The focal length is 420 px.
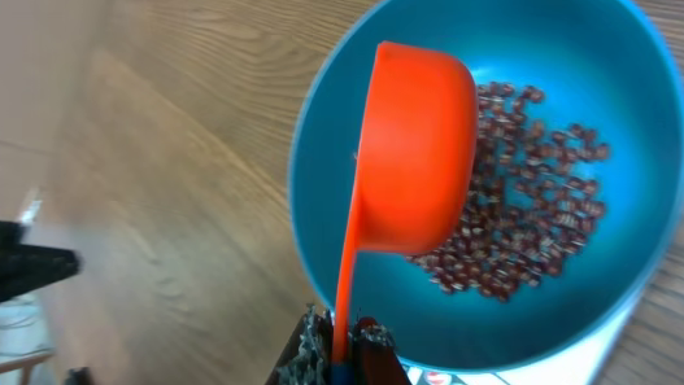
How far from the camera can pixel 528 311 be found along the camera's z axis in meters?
0.188

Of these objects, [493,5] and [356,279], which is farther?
[356,279]

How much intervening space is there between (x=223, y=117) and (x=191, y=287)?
0.183m

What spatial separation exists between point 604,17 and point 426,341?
0.142m

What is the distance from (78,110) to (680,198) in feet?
2.847

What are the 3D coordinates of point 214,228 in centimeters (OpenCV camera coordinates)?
(-12.9, 3.7, 43.3)

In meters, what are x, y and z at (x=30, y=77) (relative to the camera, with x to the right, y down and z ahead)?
(-0.528, -0.196, 0.715)

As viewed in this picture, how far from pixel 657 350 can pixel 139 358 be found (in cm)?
49.1

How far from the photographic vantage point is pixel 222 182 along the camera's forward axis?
17.22 inches

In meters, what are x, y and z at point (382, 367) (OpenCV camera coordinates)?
(0.007, 0.028, 0.068)

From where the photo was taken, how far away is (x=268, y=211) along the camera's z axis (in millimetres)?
384

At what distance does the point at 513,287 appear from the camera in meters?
0.199

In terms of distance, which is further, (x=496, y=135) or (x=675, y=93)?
(x=496, y=135)

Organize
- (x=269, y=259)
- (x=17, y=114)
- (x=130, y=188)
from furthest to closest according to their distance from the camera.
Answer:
(x=17, y=114), (x=130, y=188), (x=269, y=259)

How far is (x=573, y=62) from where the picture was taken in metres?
0.183

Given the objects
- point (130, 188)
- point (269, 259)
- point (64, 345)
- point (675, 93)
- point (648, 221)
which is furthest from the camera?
point (64, 345)

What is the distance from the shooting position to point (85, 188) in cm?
67.2

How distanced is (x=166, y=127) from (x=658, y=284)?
51.7 centimetres

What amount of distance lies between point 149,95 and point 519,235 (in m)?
0.540

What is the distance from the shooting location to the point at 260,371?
0.359 meters

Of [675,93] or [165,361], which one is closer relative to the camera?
[675,93]

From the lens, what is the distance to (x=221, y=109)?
1.515 ft

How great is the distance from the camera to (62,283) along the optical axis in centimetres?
66.5
